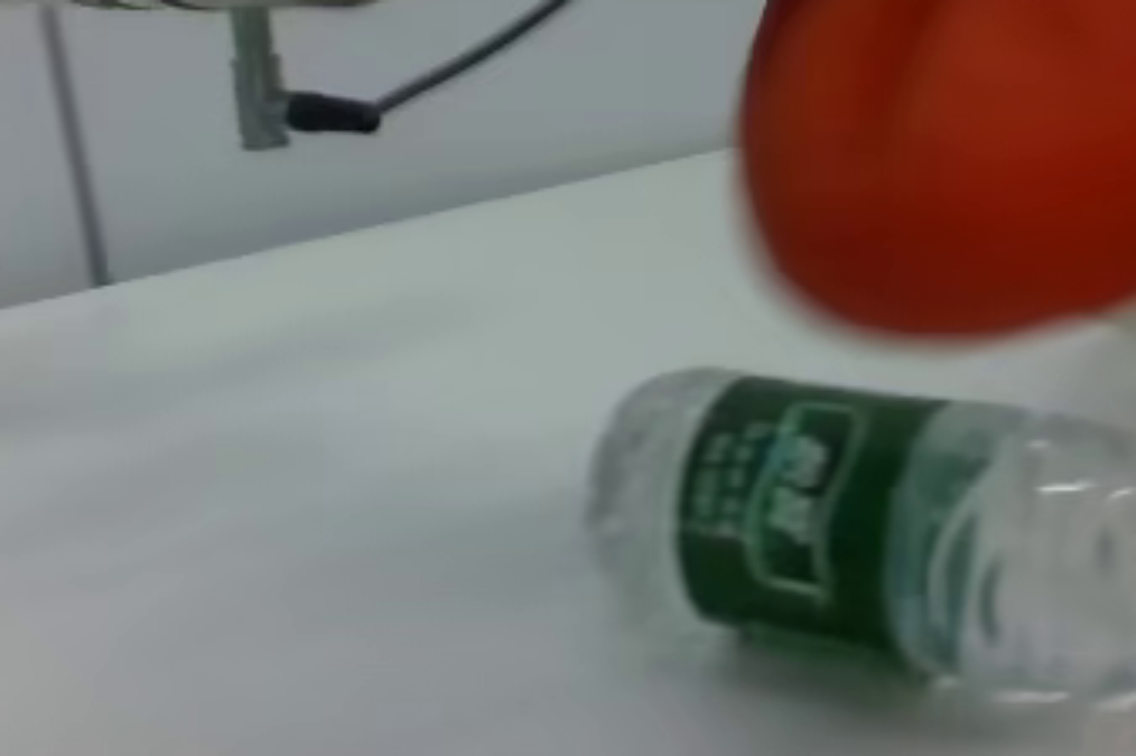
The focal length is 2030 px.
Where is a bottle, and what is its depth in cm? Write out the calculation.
Pixel: (1003, 552)
Opposite edges: (978, 688), (1030, 414)
Apparent span = sqrt((1030 - 978)^2 + (688 - 414)^2) = 279 px
Physical span: about 5.9 cm
Distance = focal length * physical span / apparent span = 2030 * 5.9 / 279 = 42.9 cm
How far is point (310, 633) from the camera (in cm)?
51.3
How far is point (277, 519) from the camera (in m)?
0.584
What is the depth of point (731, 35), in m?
0.919
